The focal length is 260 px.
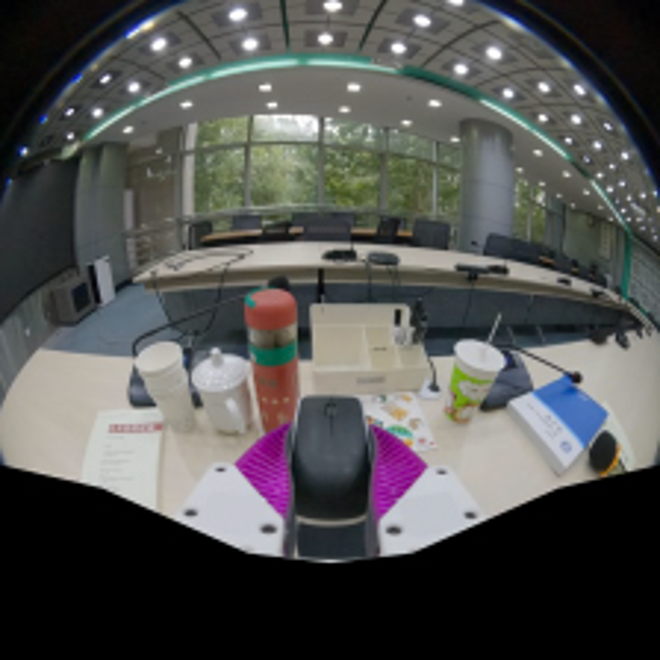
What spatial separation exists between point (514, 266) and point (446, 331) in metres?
1.073

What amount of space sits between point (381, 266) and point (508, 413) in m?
1.177

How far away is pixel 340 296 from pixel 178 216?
4.290 metres

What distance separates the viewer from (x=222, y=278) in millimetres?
1416

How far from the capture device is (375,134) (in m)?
4.028

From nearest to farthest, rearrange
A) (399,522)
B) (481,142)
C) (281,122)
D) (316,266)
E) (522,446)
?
(399,522)
(522,446)
(316,266)
(481,142)
(281,122)

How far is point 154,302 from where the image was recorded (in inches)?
116.03

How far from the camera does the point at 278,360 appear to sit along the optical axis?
0.318m

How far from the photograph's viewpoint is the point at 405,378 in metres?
0.474

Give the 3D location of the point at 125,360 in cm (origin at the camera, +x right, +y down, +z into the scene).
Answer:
(-55.3, 8.6, 52.3)

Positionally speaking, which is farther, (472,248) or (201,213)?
(201,213)

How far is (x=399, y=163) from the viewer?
14.435 feet

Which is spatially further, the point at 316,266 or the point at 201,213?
the point at 201,213

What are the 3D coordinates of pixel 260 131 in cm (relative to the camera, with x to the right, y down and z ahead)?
(-132.8, -377.6, 367.6)

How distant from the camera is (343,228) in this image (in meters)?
2.362

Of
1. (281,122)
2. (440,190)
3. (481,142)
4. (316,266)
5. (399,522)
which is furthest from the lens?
(440,190)

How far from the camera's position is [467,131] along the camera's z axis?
279.7 cm

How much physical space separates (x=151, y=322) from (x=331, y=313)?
2.730 m

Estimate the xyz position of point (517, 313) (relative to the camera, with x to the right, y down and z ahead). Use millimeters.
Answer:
(1862, -154, 2072)

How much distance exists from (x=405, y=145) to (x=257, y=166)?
3.037m

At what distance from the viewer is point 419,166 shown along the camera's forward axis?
4458 mm

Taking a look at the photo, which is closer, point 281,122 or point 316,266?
point 316,266

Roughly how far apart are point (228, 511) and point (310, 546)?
24.3 centimetres
